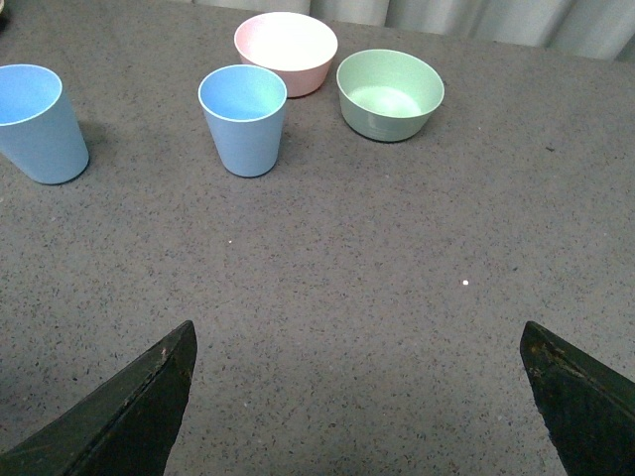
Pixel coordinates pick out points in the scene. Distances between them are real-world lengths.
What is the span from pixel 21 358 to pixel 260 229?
20.4 centimetres

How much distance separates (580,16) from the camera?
1.908 ft

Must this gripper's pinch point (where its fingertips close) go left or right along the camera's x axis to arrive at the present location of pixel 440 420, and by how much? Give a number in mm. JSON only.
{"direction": "right", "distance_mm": 80}

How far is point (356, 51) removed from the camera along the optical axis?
0.541 metres

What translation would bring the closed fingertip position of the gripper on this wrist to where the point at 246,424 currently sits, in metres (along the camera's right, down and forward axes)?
(-0.058, 0.104, 0.172)

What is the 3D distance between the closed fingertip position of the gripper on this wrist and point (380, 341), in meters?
0.225

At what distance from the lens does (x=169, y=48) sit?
1.654 feet

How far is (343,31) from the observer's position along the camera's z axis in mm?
565

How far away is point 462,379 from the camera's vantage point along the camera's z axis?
0.994ft

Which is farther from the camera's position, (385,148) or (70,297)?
(385,148)

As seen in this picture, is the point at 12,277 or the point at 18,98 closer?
the point at 12,277

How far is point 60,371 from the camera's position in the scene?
28.0cm

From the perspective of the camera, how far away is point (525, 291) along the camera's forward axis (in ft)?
1.154

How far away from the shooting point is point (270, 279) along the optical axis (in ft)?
1.100

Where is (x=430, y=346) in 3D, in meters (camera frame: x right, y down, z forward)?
(0.089, 0.083, 0.315)

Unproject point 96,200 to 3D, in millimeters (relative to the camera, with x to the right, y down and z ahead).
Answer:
(-206, -39, 364)

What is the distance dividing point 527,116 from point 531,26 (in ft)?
0.630

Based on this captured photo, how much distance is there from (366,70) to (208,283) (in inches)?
12.47

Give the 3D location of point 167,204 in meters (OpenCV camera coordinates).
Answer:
(-0.141, -0.035, 0.368)

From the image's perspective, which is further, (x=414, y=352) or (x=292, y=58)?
(x=292, y=58)

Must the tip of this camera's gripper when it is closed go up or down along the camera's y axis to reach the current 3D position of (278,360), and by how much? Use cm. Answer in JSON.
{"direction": "down", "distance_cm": 6.7}

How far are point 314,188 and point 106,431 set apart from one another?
344 millimetres

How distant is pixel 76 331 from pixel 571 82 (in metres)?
0.661

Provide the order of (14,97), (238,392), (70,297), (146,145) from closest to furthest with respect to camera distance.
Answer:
(238,392) < (70,297) < (14,97) < (146,145)

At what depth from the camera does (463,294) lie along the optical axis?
1.130 ft

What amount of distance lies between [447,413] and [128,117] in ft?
1.394

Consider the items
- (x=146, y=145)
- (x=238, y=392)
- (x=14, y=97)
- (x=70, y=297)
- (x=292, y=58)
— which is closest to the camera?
(x=238, y=392)
